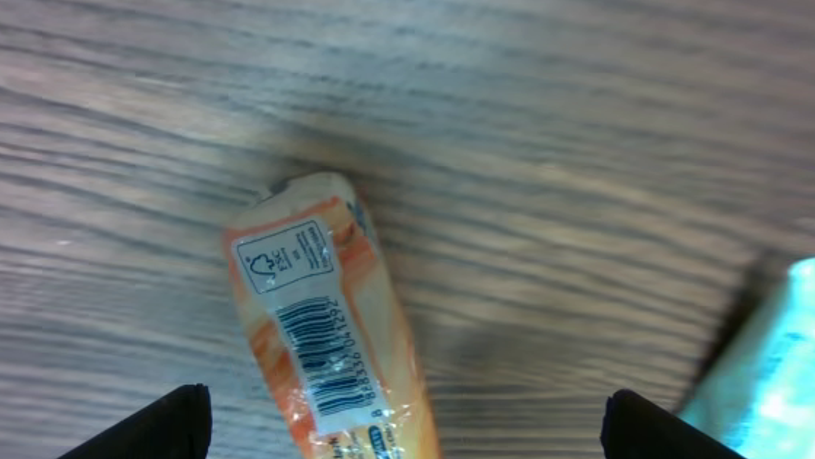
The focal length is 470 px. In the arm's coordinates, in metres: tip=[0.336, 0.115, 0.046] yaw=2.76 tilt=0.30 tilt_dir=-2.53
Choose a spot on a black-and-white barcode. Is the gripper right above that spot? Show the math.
Black-and-white barcode: pixel (342, 389)
Spot straight below the gripper: (400, 382)
Gap right in the picture ≈ -0.013 m
Gap up in the picture ≈ 0.000 m
Picture right, in the arm's axes = (cos(yaw), sin(yaw)) = (cos(2.76), sin(2.76)) = (-0.928, 0.372)
Picture up, in the arm's axes = (-sin(yaw), cos(yaw)) = (-0.372, -0.928)
Move = gap right × picture right + gap up × picture up = -0.013 × (-0.928, 0.372) + 0.000 × (-0.372, -0.928) = (0.012, -0.005) m
Target = tip + move = (0.336, 0.115) + (0.012, -0.005) = (0.348, 0.110) m
Distance to move = √(0.012² + (-0.005)²) = 0.013 m
Lined up (within 0.02 m)? 0.013 < 0.02, so yes
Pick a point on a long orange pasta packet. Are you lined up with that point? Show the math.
Long orange pasta packet: pixel (319, 308)
Spot straight below the gripper: (400, 382)
Gap right in the picture ≈ -0.018 m
Gap up in the picture ≈ 0.019 m
Picture right, in the arm's axes = (cos(yaw), sin(yaw)) = (cos(2.76), sin(2.76)) = (-0.928, 0.372)
Picture up, in the arm's axes = (-sin(yaw), cos(yaw)) = (-0.372, -0.928)
Move = gap right × picture right + gap up × picture up = -0.018 × (-0.928, 0.372) + 0.019 × (-0.372, -0.928) = (0.010, -0.024) m
Target = tip + move = (0.336, 0.115) + (0.010, -0.024) = (0.346, 0.091) m
Distance to move = √(0.010² + (-0.024)²) = 0.026 m
Lined up (within 0.02 m)? 0.026 ≥ 0.02, so no
